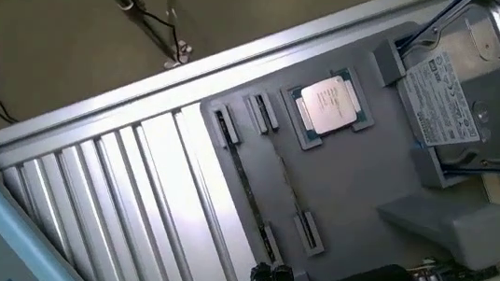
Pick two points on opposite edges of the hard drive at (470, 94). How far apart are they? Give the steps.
Real span ≈ 9.9 cm
Opposite edges: (442, 15), (498, 170)
Span in pixels = √((498 - 442)² + (170 - 15)²) = 165 px
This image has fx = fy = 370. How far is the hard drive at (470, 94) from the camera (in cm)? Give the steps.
Distance = focal length · real span / span in pixels = 370 · 9.9 / 165 = 22.2 cm
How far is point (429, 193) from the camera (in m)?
0.313
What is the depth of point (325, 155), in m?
0.317
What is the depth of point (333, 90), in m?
0.304
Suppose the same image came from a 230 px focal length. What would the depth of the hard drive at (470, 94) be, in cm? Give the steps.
Distance = focal length · real span / span in pixels = 230 · 9.9 / 165 = 13.8 cm
